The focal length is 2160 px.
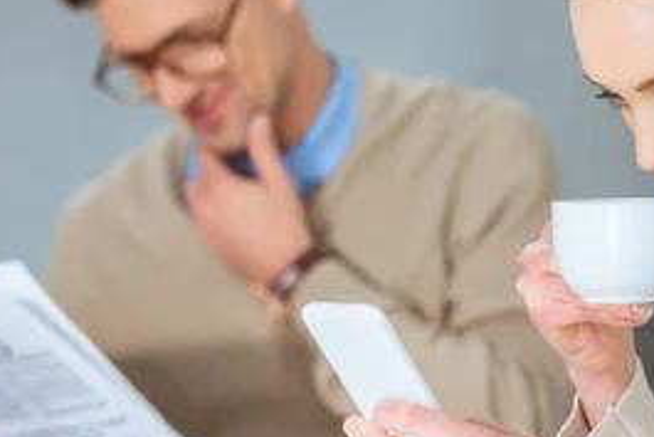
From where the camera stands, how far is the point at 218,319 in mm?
2945

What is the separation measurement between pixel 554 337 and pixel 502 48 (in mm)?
1616

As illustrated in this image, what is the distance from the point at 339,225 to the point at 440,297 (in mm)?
176

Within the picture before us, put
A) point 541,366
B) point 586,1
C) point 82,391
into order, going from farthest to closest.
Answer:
point 541,366, point 82,391, point 586,1

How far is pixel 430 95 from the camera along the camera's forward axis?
3.09 meters

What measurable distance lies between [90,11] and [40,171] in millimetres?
246

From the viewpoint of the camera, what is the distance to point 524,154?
117 inches

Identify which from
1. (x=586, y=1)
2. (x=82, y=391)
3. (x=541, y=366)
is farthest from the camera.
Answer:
(x=541, y=366)

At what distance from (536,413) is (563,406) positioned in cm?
4

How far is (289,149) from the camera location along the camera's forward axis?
295 cm

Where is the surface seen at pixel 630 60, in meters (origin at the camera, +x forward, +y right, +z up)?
(1.47, 0.21, 0.11)

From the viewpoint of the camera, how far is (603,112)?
324 centimetres

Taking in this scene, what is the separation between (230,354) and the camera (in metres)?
2.95

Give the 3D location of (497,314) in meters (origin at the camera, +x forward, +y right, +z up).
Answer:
(2.81, 0.22, -0.13)

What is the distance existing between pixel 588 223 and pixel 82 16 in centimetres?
171

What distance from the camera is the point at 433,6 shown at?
10.5 feet

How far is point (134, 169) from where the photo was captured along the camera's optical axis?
308cm

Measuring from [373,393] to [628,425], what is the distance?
354 millimetres

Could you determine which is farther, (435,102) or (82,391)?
(435,102)

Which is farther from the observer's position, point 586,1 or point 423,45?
point 423,45

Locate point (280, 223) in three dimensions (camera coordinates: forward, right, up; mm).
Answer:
(2916, -63, -7)

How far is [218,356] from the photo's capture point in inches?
116

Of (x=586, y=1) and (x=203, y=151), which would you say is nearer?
(x=586, y=1)
